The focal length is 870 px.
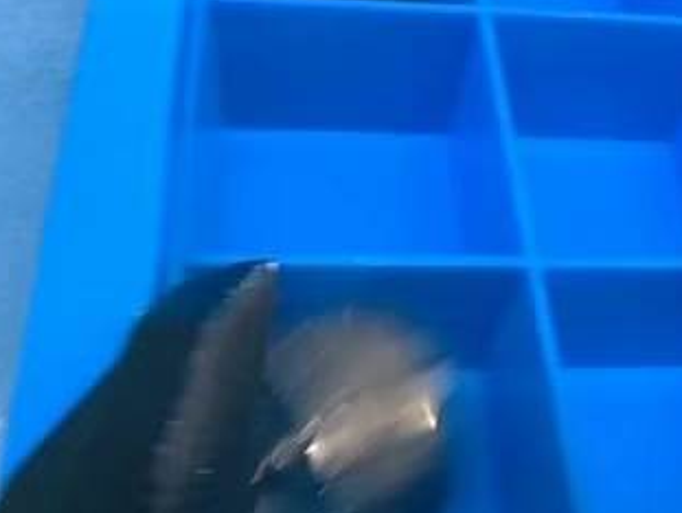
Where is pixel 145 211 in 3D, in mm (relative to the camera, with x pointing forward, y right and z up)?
(102, -23, 5)

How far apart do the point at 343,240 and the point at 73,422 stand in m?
0.097

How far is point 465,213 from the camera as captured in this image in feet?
0.530

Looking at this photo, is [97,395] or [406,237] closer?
[97,395]

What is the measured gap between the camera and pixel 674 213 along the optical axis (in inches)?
6.77

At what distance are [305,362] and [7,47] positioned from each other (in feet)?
0.368

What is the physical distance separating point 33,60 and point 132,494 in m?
0.146

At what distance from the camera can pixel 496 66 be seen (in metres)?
0.147

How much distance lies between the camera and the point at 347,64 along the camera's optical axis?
0.161m

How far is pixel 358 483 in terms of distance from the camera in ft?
0.381

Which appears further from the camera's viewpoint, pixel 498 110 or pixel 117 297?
pixel 498 110

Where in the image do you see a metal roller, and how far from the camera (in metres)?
(345,439), 0.116 metres

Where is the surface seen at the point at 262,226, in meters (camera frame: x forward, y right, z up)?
(0.164, -0.015, 0.006)

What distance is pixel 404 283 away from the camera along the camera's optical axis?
125mm

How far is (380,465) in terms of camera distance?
11.7 centimetres

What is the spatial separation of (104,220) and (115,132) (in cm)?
1.4

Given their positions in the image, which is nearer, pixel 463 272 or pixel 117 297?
pixel 117 297

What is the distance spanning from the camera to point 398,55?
16.0 centimetres
